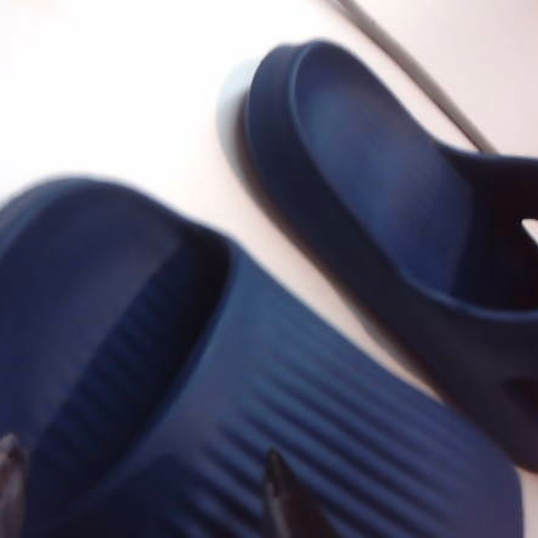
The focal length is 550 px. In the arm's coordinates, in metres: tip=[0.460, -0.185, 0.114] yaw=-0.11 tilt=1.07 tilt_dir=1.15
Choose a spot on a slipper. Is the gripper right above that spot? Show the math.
Slipper: at (411, 218)
Spot straight below the gripper: (52, 486)
Gap right in the image: about 0.151 m
Gap up in the image: about 0.123 m
Image right, in the arm's axes = (cos(yaw), sin(yaw)) = (cos(-0.11), sin(-0.11)) = (0.994, -0.110)
Image up, in the arm's axes = (-sin(yaw), cos(yaw)) = (0.110, 0.994)
Move = gap right * image right + gap up * image up = 0.151 * (0.994, -0.110) + 0.123 * (0.110, 0.994) = (0.164, 0.106) m
Target = tip + move = (0.460, -0.185) + (0.164, 0.106) = (0.624, -0.079) m
Length of the move = sqrt(0.164^2 + 0.106^2) = 0.195 m
Lined up (within 0.02 m)? 0.195 >= 0.02, so no
